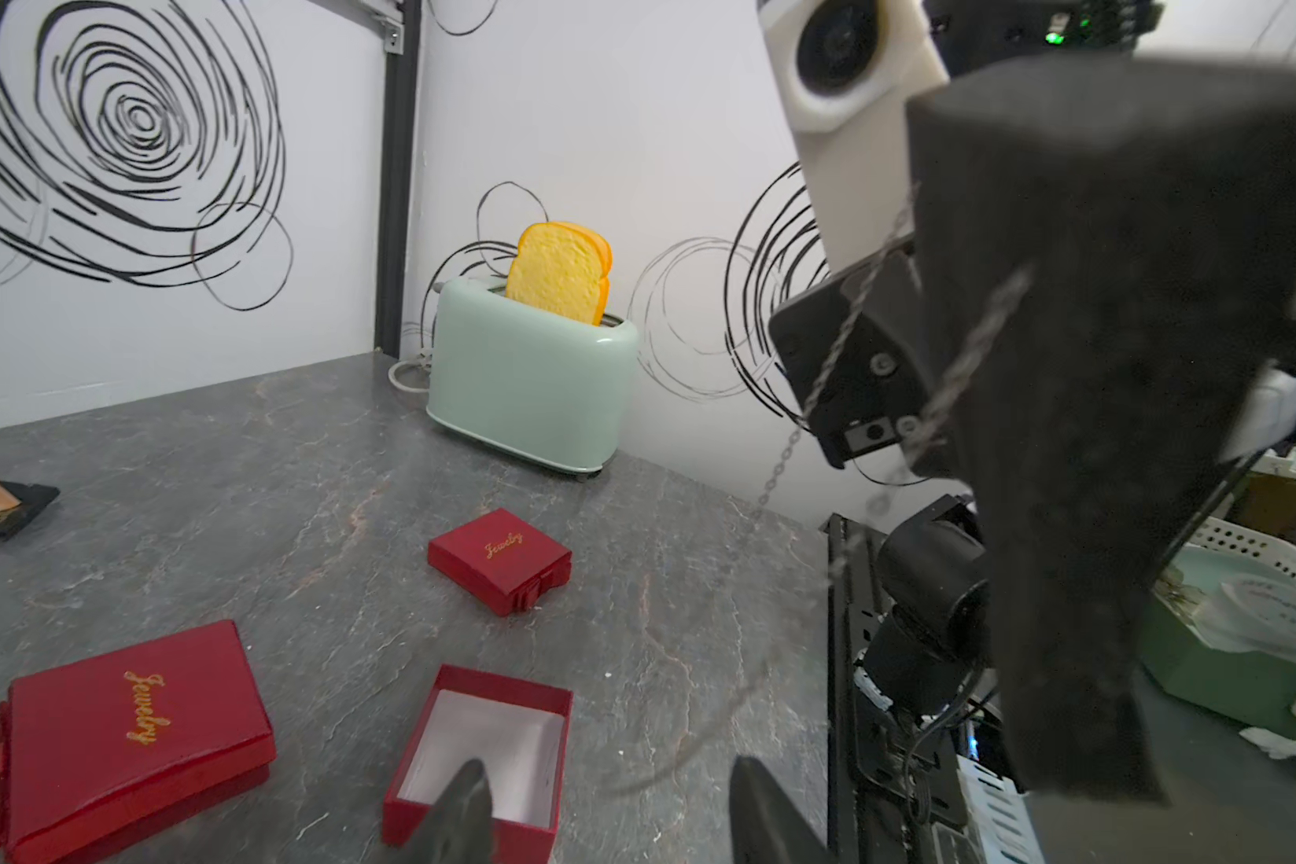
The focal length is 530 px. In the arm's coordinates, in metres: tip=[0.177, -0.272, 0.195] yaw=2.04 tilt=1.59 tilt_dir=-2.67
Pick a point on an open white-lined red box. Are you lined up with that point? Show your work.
Open white-lined red box: pixel (498, 749)
Spot straight below the gripper: below the picture
Gap right in the picture ≈ -0.021 m
Gap up in the picture ≈ 0.151 m
Picture right, in the arm's axes = (cos(yaw), sin(yaw)) = (cos(2.04), sin(2.04)) = (-0.452, 0.892)
Picture up, in the arm's axes = (-sin(yaw), cos(yaw)) = (-0.892, -0.452)
Move = gap right × picture right + gap up × picture up = -0.021 × (-0.452, 0.892) + 0.151 × (-0.892, -0.452) = (-0.125, -0.087) m
New position = tip + move = (0.177, -0.272) + (-0.125, -0.087) = (0.052, -0.359) m
Length of the move = √((-0.125)² + (-0.087)²) = 0.152 m
Lined up (within 0.02 m)? 0.152 ≥ 0.02, so no
